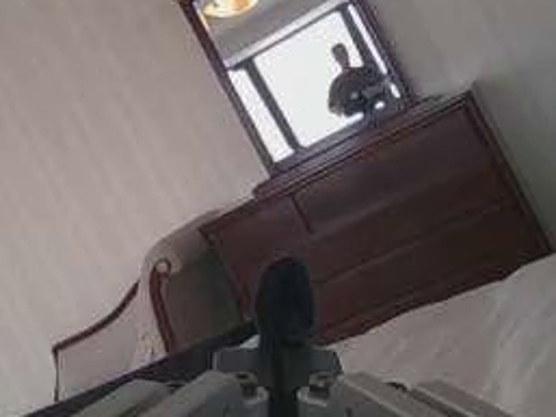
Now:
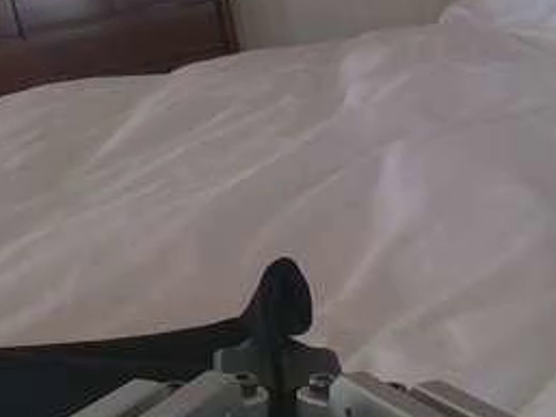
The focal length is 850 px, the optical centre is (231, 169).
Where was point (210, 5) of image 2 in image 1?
[484, 159]
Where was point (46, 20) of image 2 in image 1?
[329, 211]
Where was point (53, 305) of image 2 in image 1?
out of view
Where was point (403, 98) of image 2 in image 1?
out of view
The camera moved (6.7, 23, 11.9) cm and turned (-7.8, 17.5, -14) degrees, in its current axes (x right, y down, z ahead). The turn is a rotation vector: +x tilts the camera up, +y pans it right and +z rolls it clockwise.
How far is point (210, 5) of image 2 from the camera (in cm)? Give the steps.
Same point in image 1: (484, 159)
Lens distortion: small
Without the rotation = (484, 159) rotated by (7.8, -17.5, 14) degrees = (229, 74)
Disparity in y = 74 - 5 = 69 px
Pixels from centre = 74 - 169 = -95 px
Depth = (focal length * move down - pixels from centre * move ahead) / disparity = (850 * 23 - (-95) * 11.9) / 69 = (19550 - (-1130.5)) / 69 = 20680.5 / 69 = 299.7 cm
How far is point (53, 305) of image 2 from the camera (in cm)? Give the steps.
Same point in image 1: out of view, so can't triangulate
Depth by eye: about 49.6 cm
